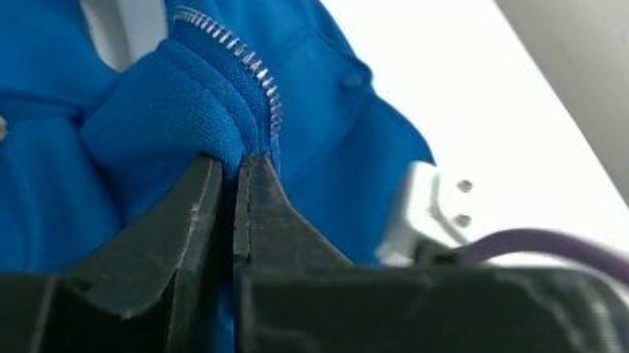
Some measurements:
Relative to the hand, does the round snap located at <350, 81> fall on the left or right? right
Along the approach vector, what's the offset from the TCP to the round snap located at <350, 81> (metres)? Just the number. 0.200
